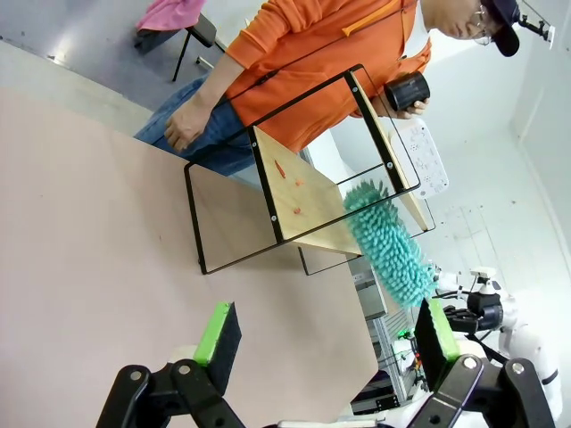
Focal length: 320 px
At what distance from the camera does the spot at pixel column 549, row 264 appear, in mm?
about 2648 millimeters
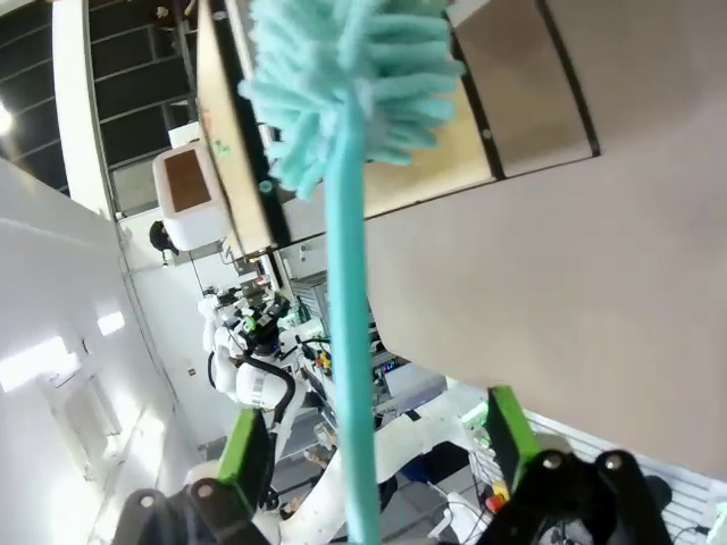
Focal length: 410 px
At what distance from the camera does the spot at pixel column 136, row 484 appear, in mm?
about 2891 millimeters
